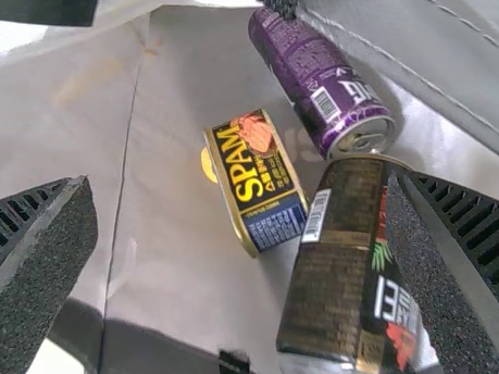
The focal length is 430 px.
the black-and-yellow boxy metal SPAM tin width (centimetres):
4.8
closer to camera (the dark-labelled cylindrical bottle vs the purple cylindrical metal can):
dark-labelled cylindrical bottle
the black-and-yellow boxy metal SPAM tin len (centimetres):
9.5
